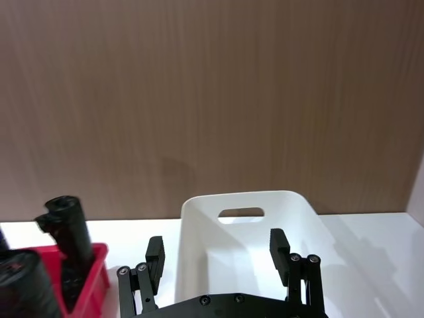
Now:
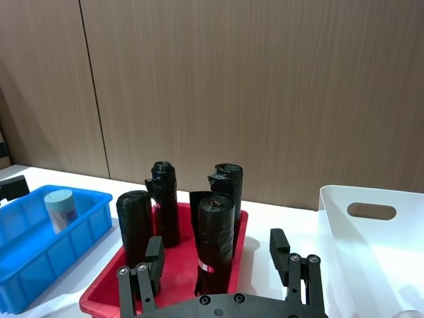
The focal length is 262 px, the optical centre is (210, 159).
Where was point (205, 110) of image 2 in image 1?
[56, 126]
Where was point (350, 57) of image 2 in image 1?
[199, 53]
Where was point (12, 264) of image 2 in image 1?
out of view
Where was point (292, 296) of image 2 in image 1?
on the gripper
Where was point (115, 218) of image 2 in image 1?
out of view
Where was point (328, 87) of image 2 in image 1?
[185, 87]
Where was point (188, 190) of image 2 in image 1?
hidden
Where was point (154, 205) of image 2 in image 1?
out of view
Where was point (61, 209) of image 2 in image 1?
out of view
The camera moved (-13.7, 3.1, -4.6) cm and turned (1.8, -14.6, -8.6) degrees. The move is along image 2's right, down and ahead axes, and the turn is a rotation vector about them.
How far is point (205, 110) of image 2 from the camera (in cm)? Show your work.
In image 1: (56, 126)
Lens distortion: small
Corrected for the turn = (56, 126) rotated by (-1.8, 14.6, 8.6) degrees = (141, 122)
Shift in x = 141 - 205 = -64 px
Pixels from centre = 141 - 210 = -69 px
Depth = (focal length * move right - pixels from centre * move ahead) / shift = (262 * (-13.7) - (-69) * (-4.6)) / (-64) = (-3589.4 - 317.4) / (-64) = -3906.8 / (-64) = 61.0 cm
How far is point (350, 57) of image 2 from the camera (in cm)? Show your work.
In image 1: (199, 53)
Lens distortion: small
Corrected for the turn = (199, 53) rotated by (-1.8, 14.6, 8.6) degrees = (282, 64)
Shift in x = 282 - 350 = -68 px
Pixels from centre = 282 - 210 = 72 px
Depth = (focal length * move right - pixels from centre * move ahead) / shift = (262 * (-13.7) - 72 * (-4.6)) / (-68) = (-3589.4 - (-331.2)) / (-68) = -3258.2 / (-68) = 47.9 cm
